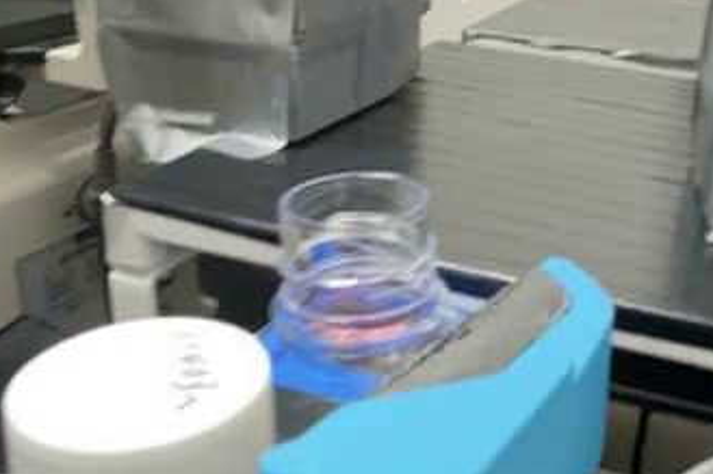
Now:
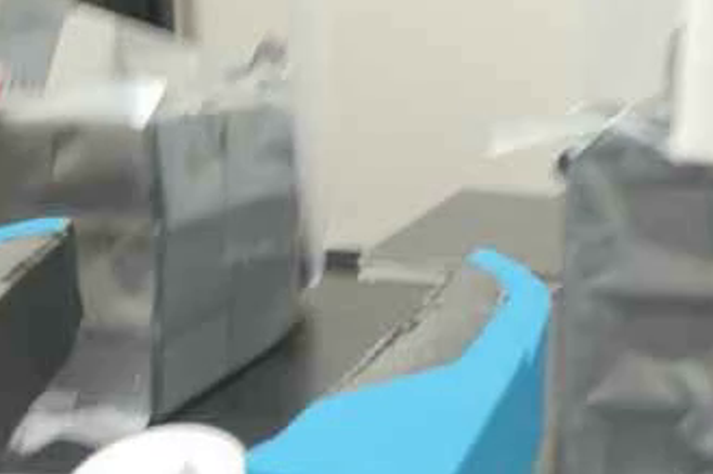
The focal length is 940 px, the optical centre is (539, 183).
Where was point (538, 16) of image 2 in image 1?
out of view
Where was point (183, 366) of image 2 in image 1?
[316, 95]
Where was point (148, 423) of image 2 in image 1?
[285, 145]
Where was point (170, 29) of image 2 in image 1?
out of view
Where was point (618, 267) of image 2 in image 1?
out of view
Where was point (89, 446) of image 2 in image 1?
[232, 156]
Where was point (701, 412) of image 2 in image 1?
out of view
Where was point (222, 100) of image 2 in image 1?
out of view
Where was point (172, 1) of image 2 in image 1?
out of view
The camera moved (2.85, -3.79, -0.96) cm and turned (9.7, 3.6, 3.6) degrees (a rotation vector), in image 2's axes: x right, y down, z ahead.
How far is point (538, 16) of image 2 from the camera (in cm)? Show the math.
In image 1: out of view, so can't triangulate
Estimated depth ≈ 114.3 cm
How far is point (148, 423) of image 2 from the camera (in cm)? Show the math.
In image 1: (285, 145)
Lens distortion: small
Corrected for the turn = (285, 145) rotated by (-9.7, -3.6, -3.6) degrees = (221, 324)
Disparity in y = 324 - 423 = -99 px
Pixels from centre = 324 - 183 = 141 px
Depth = (focal length · move down - pixels from centre · move ahead) / disparity = (940 · (-3.79) - 141 · (-0.96)) / (-99) = (-3562.6 - (-135.36)) / (-99) = -3427.24 / (-99) = 34.6 cm
